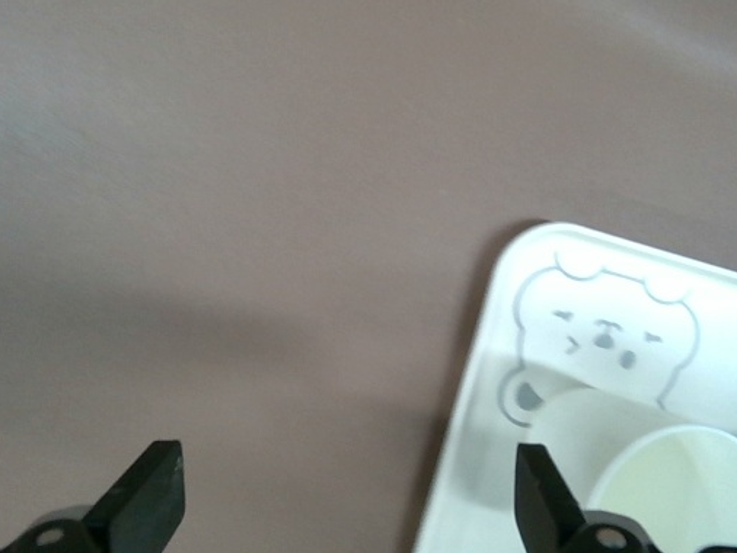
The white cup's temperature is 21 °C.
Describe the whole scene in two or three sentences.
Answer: A white tray with a cartoon animal drawn on it rests on a plain brownish surface, with a white cup lying on the tray. Two black gripper fingers reach in from the bottom edge of the photo. The rest of the surface is empty, with soft shadows across it.
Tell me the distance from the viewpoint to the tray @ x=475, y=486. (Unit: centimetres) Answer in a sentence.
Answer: The z-distance from the camera to the tray @ x=475, y=486 is 28.2 centimeters.
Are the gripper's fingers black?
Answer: Yes, they are black.
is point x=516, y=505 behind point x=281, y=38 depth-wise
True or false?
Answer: false
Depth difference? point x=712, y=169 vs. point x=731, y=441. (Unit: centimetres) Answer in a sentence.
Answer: Measured from the camera, point x=712, y=169 sits behind point x=731, y=441 by 5.5 centimeters.
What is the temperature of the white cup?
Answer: The white cup's temperature is 21 °C.
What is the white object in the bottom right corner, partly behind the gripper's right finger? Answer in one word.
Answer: Cup
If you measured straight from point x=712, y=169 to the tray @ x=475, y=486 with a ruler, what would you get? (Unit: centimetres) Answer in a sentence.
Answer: In the real scene, point x=712, y=169 and the tray @ x=475, y=486 are separated by 20.3 centimeters, point to point.
